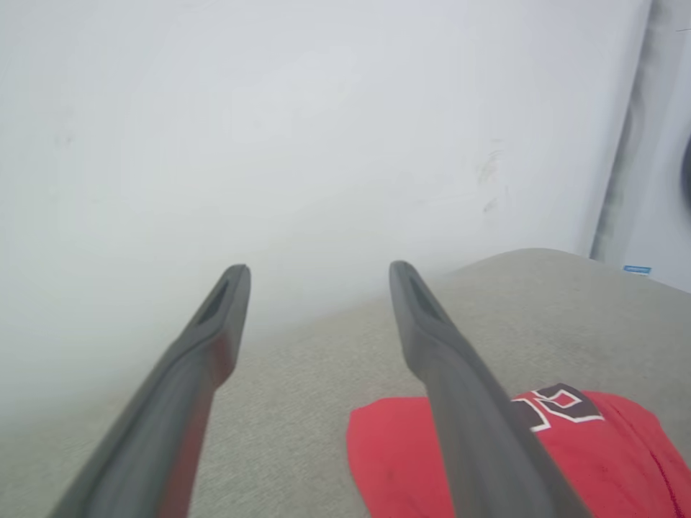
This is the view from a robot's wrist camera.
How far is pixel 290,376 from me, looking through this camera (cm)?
about 36.7 cm
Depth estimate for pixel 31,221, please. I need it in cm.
about 39.8 cm
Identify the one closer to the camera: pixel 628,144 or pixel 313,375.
pixel 313,375
